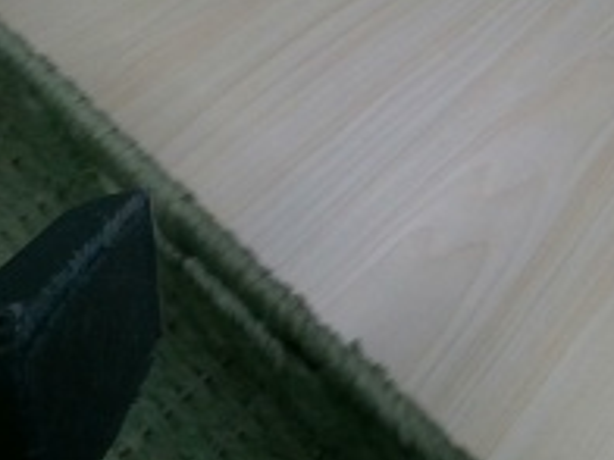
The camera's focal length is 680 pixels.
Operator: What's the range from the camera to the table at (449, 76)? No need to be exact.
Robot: 31 centimeters
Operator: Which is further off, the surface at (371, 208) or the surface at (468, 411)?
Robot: the surface at (371, 208)
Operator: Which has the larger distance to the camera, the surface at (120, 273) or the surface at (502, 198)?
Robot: the surface at (502, 198)
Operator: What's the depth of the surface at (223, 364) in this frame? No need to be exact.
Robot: 24 centimeters
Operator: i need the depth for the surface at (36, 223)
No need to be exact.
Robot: 28 centimeters
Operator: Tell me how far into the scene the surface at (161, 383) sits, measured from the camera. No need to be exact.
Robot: 24 centimeters
